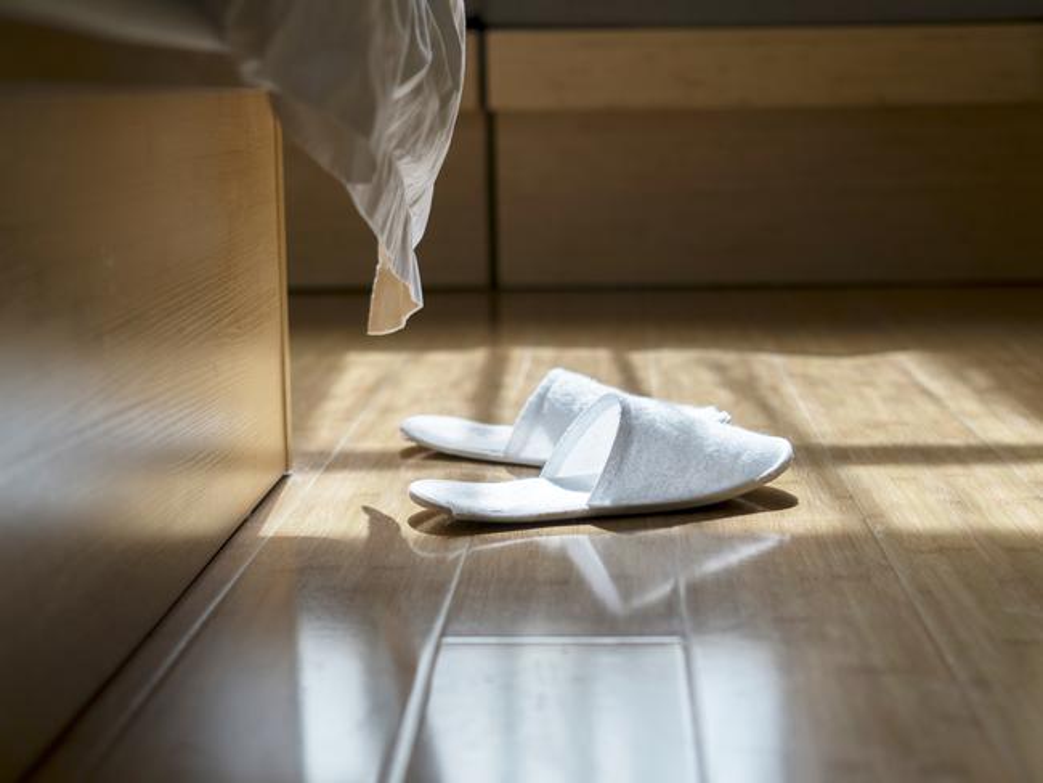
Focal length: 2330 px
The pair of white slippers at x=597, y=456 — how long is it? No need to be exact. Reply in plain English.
I'd put the pair of white slippers at x=597, y=456 at 0.3m.
